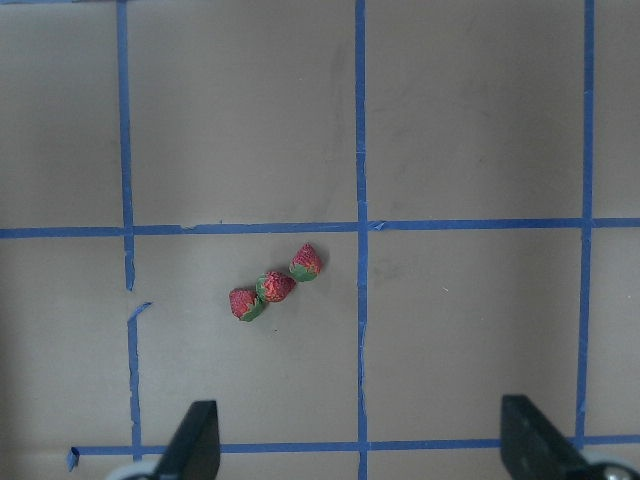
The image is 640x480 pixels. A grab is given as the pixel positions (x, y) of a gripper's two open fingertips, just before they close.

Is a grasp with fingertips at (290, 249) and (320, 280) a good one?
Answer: Yes

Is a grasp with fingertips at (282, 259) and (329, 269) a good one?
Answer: Yes

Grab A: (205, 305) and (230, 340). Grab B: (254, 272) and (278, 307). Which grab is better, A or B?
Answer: B

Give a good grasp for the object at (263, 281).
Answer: [[249, 270], [274, 317]]

